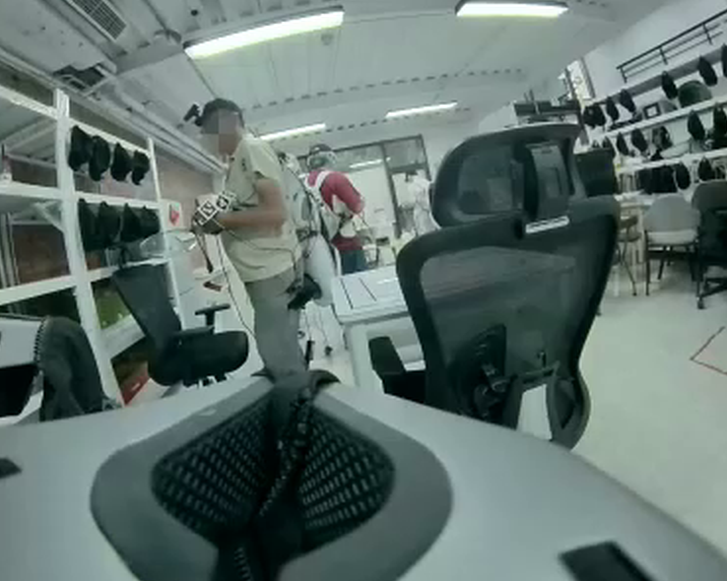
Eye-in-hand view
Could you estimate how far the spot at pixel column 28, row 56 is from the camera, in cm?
75.0 cm

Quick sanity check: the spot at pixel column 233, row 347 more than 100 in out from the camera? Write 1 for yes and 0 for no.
0

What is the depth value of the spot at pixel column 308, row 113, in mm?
3881 mm

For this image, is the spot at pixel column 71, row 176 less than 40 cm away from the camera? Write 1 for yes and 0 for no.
0

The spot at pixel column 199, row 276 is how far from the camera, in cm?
295.7 cm

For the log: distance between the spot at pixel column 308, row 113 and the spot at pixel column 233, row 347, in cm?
374.2 cm

